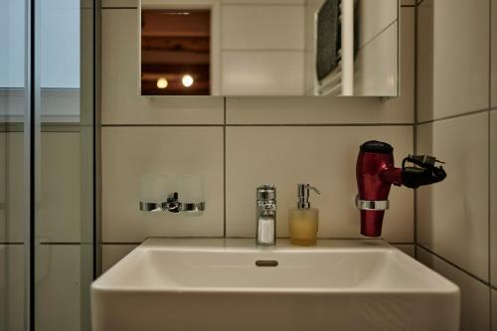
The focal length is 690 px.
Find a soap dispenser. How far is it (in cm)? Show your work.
Pixel: (303, 218)
Opposite edges: (302, 245), (305, 184)
Span in the image = √((305 − 302)² + (245 − 184)²) = 61 px
Real span ≈ 16.5 cm
Depth = focal length × real span / span in the image = 690 × 16.5 / 61 = 186.6 cm
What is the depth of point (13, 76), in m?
1.550
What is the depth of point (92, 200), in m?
1.948
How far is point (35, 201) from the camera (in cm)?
160.4
